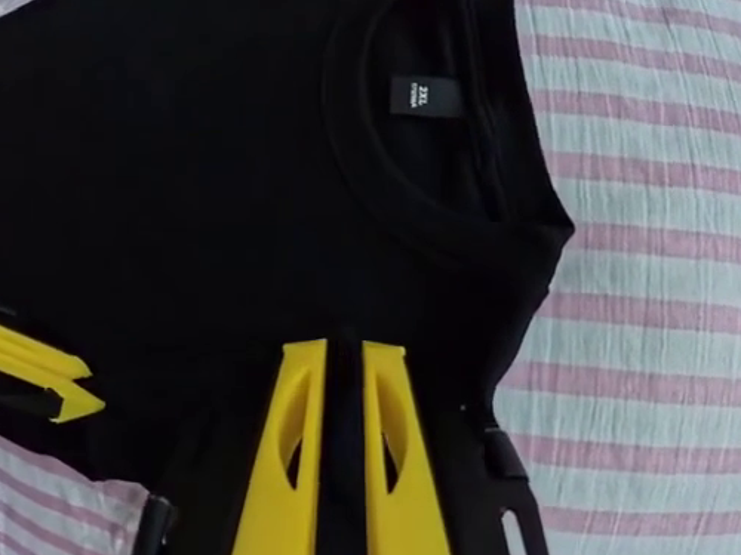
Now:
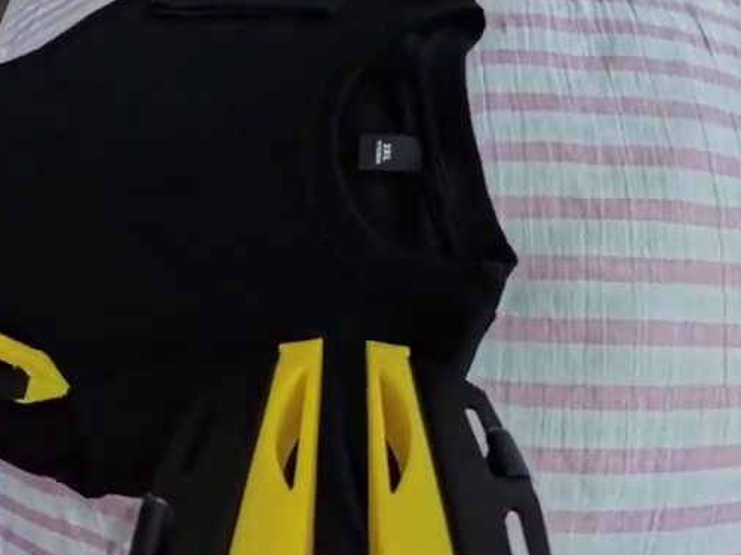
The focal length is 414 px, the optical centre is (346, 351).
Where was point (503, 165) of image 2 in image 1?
[556, 116]
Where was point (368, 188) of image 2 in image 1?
[402, 135]
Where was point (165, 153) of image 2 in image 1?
[169, 100]
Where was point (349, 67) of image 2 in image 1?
[378, 2]
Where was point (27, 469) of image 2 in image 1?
[28, 447]
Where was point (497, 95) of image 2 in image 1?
[548, 39]
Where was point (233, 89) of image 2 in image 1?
[245, 29]
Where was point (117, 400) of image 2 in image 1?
[117, 374]
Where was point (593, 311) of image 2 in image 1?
[654, 290]
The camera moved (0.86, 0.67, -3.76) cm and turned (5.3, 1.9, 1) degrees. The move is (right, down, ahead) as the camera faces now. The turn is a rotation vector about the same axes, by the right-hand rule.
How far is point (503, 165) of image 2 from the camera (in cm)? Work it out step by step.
In image 1: (556, 116)
Lens distortion: too large to triangulate
Depth ≈ 27.4 cm
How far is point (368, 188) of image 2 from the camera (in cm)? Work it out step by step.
In image 1: (402, 135)
Lens distortion: too large to triangulate
Depth ≈ 29.4 cm
